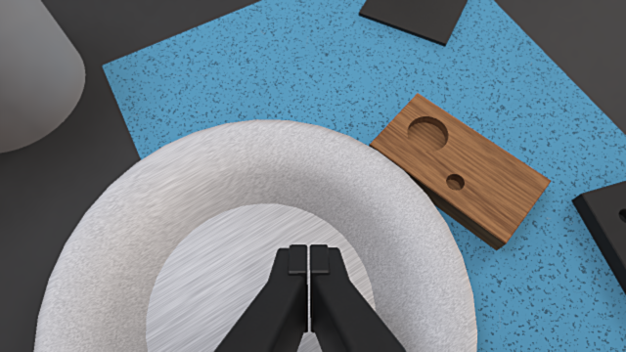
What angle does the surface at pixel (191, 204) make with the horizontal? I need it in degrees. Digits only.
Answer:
23
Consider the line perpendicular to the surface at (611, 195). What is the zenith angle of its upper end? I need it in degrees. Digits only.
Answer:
0
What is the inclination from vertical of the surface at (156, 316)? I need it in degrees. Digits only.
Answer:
90
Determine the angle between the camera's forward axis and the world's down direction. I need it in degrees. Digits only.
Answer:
25
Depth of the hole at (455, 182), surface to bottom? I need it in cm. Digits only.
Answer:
0.7
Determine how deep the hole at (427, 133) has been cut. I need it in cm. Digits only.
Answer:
0.6
